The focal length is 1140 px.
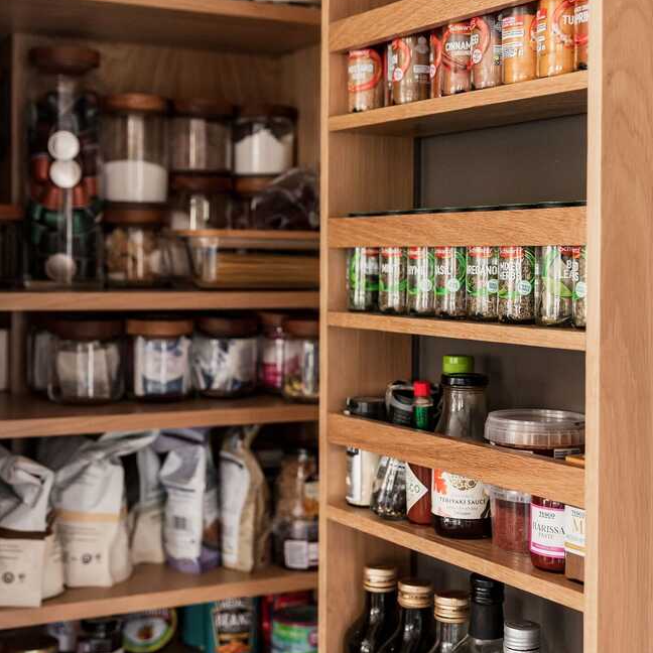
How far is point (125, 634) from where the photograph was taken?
2083 mm

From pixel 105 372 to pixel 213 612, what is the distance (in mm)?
479

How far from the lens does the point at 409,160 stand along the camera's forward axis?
1.75 m

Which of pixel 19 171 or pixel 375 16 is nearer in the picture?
pixel 375 16

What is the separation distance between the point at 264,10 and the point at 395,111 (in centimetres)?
53

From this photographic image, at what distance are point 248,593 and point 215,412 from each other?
314mm

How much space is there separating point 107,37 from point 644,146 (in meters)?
1.25

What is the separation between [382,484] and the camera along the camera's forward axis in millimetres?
1594

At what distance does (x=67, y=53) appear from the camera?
1902 millimetres

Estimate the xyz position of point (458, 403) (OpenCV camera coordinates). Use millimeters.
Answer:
(171, 100, 1477)

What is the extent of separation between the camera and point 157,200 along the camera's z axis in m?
2.07

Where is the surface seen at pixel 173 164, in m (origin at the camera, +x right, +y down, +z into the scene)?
(-0.29, -0.30, 2.13)

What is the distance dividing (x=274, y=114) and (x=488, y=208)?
2.76 feet

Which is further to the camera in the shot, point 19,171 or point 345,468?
point 19,171

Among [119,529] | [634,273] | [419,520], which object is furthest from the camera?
[119,529]

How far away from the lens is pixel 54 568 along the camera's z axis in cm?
183

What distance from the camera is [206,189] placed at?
2098 millimetres

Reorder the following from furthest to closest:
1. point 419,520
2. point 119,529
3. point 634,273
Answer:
point 119,529 > point 419,520 > point 634,273

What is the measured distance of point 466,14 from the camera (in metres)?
1.36

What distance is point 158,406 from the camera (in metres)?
1.94

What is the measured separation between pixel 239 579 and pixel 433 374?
0.52m

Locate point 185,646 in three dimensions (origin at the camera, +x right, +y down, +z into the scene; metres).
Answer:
(-0.26, 0.60, 2.15)
